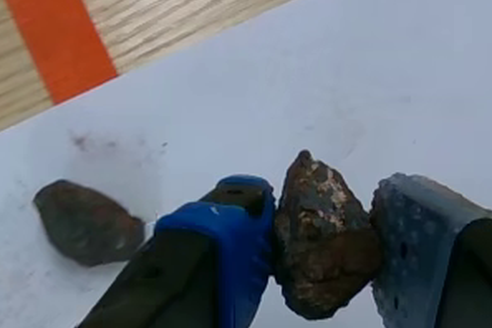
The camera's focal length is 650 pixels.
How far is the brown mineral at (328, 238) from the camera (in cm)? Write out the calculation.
True size ≈ 3.2 cm
Edge pixels: (328, 166), (328, 317)
Size in the image = 317 - 166 = 151 px
Distance = focal length * true size / size in the image = 650 * 3.2 / 151 = 13.8 cm
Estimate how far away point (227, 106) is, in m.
0.189
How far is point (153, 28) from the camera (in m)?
0.188
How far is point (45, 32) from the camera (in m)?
0.184
